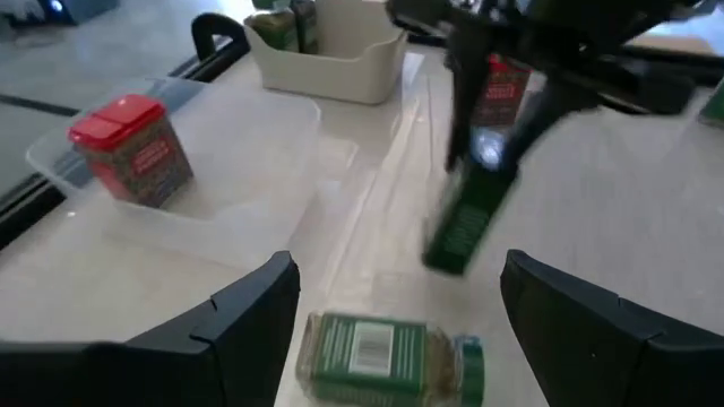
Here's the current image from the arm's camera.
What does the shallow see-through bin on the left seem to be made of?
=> It seems to be made of clear plastic.
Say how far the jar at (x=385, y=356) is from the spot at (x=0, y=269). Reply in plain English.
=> About 12.8 inches.
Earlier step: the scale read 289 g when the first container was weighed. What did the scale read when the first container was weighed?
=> 289 g
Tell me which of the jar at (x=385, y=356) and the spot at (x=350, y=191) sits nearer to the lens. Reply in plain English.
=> Pretty sure it's the jar at (x=385, y=356).
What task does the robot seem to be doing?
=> Sorting spice containers
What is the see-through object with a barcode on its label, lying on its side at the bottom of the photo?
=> Jar
